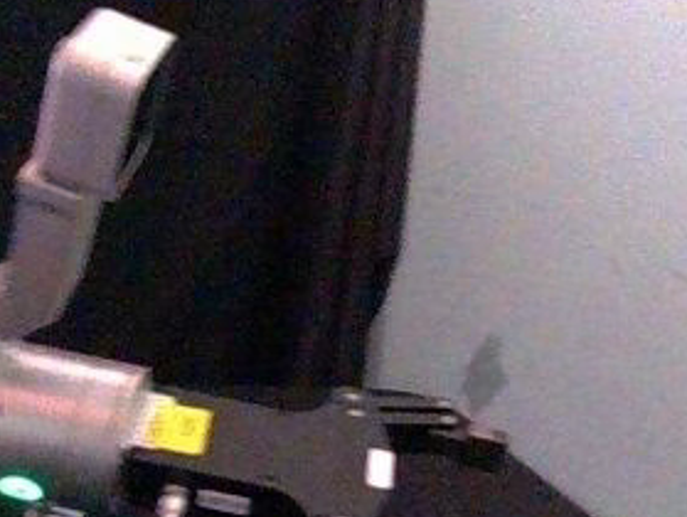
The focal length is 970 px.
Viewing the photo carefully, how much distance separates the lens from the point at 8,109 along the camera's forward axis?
2.951ft

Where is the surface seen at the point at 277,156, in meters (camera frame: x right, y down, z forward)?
(-0.066, -0.101, 1.007)

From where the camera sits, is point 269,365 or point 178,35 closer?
point 178,35

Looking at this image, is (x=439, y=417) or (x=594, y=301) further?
(x=594, y=301)

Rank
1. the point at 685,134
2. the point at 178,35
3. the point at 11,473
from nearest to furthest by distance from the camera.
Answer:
the point at 11,473 → the point at 685,134 → the point at 178,35

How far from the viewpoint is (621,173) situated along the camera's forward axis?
27.08 inches

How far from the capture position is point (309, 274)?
3.331 feet

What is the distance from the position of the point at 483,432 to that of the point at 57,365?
6.74 inches

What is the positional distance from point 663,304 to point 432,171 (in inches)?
14.58

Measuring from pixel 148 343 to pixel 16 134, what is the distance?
0.776 feet

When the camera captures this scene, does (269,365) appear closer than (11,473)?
No

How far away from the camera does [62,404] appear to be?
34.5 cm

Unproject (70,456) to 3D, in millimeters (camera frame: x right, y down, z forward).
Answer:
(-97, 71, 343)

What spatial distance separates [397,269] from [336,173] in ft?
0.394

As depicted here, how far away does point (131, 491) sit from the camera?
352 millimetres

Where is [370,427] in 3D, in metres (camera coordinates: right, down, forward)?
(0.011, 0.067, 0.381)

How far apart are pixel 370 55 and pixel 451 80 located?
0.094m

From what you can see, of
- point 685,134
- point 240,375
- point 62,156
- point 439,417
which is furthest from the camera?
point 240,375

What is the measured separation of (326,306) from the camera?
101.6 centimetres

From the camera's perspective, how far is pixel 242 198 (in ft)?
3.284

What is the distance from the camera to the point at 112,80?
26.9 centimetres

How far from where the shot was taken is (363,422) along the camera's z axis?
1.255 feet

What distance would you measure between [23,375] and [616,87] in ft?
1.636
